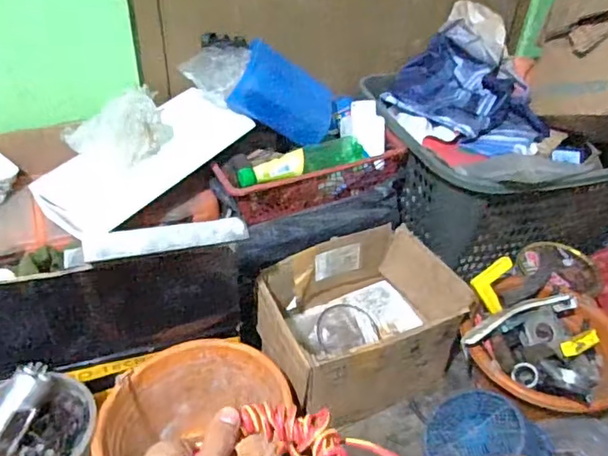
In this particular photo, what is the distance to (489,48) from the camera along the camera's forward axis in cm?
110.4

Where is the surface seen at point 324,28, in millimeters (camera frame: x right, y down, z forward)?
(41, -392, 1073)

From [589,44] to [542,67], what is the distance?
0.374 ft

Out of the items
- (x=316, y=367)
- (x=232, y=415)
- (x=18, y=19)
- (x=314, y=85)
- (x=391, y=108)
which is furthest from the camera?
(x=391, y=108)

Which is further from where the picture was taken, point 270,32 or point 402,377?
point 270,32

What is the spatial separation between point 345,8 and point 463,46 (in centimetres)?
26.0

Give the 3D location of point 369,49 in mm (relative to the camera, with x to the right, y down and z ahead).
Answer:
(136, -370, 1133)

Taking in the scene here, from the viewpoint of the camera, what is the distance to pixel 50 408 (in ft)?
2.43

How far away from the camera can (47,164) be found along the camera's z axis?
92.5 centimetres

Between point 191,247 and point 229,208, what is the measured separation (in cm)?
26.8

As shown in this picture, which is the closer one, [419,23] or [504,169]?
[504,169]

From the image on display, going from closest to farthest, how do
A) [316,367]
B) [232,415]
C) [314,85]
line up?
[232,415] < [316,367] < [314,85]

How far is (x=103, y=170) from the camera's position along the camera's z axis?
0.86 m

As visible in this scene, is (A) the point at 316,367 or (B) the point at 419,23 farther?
(B) the point at 419,23

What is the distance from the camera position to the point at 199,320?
0.81 metres

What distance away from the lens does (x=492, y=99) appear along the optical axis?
107.3 centimetres

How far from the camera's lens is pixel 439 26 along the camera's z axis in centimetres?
114.2

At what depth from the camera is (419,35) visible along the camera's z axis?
3.779ft

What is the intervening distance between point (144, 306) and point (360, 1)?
2.330 ft

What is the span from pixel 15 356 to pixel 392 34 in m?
0.90

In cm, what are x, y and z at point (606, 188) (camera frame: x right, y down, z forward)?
(57.0, -7.4, 101.5)

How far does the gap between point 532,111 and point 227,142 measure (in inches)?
23.52

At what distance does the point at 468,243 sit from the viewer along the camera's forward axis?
0.97 metres
